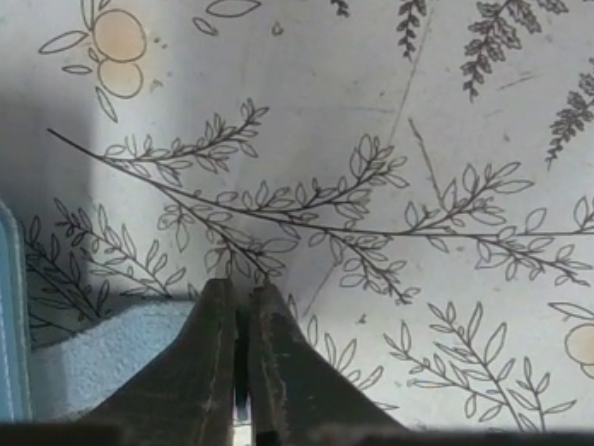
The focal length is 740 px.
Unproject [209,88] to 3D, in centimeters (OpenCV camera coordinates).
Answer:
(-1.6, -2.4, 13.3)

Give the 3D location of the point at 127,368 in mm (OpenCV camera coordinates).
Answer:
(-38, 32, 164)

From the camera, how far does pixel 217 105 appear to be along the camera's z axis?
0.134m

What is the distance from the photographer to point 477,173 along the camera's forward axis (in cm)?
13.2

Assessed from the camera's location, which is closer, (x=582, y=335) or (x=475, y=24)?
(x=475, y=24)

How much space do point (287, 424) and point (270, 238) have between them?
0.228 ft

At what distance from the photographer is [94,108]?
13.8cm

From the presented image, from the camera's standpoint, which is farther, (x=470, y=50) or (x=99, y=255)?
(x=99, y=255)

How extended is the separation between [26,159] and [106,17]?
0.117 ft

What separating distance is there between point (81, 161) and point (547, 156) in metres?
0.087

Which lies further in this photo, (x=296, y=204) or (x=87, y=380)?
(x=87, y=380)

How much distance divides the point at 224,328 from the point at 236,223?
0.116ft

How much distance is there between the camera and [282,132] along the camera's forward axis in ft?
0.441

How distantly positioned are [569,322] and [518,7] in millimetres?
61

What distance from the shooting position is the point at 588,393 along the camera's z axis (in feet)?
0.493

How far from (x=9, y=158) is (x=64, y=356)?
47 millimetres

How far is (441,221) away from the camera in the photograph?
0.138 meters

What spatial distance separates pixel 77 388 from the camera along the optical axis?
0.167 metres

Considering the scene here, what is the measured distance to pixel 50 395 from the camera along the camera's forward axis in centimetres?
16.6

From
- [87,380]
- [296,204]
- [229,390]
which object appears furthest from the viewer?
[87,380]

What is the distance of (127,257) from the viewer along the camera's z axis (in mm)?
153

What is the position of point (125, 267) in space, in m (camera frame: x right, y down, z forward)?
(-0.037, 0.009, 0.155)

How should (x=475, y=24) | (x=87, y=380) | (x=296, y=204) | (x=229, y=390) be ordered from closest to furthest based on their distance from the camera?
(x=229, y=390), (x=475, y=24), (x=296, y=204), (x=87, y=380)
